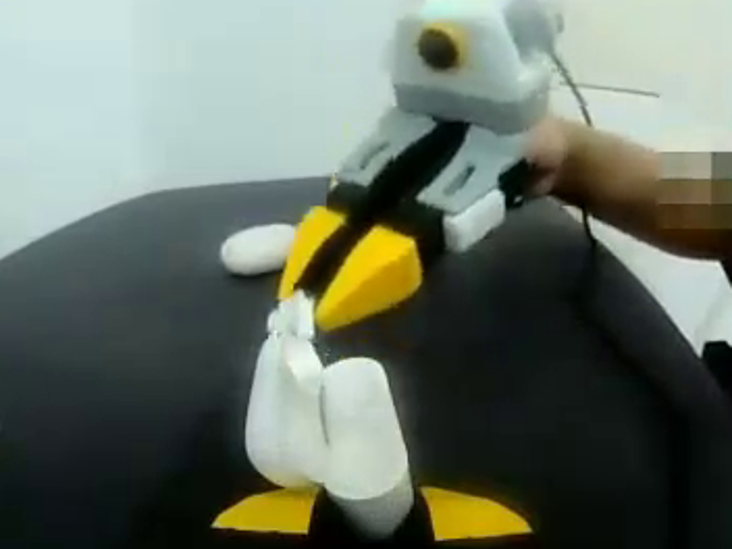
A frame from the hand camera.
Query: Is the black table at (69, 333) more distant from the camera than 31 cm? (yes/no)
Result: No
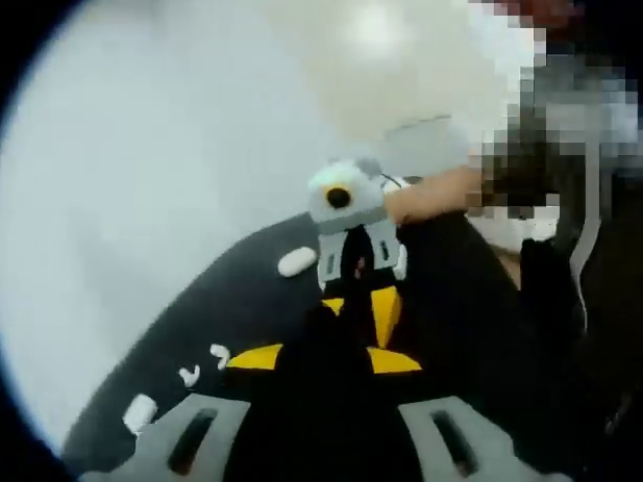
Query: Is the surface at (304, 154) more distant from the camera than 27 cm? (yes/no)
Result: Yes
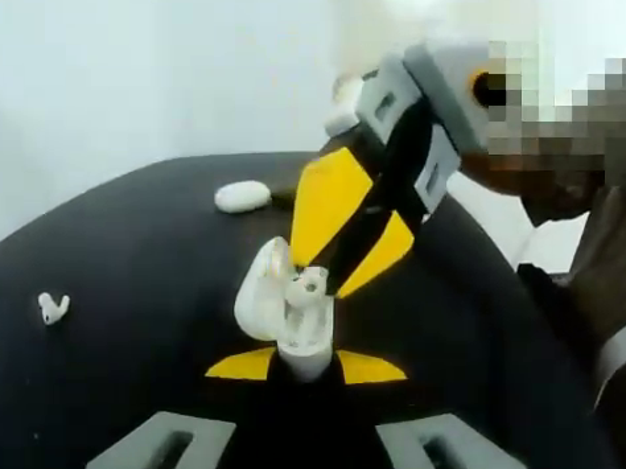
Query: Is the surface at (124, 209) more distant from the camera than 20 cm? (yes/no)
Result: Yes
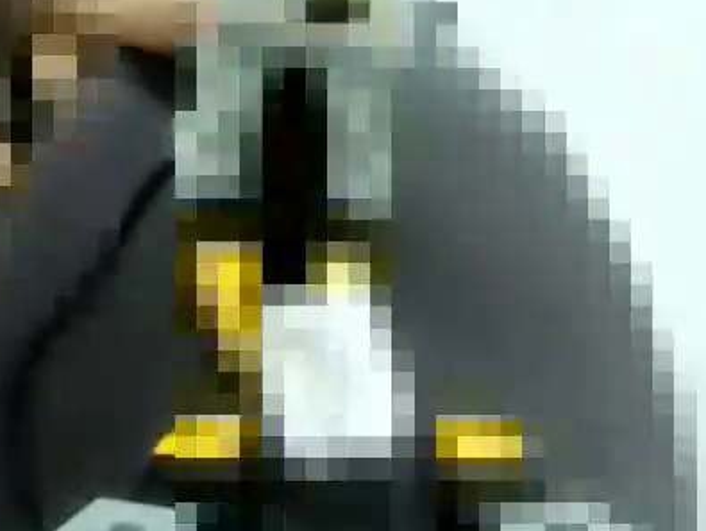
Query: Is the surface at (118, 344) more distant from the camera than 18 cm? (yes/no)
Result: No
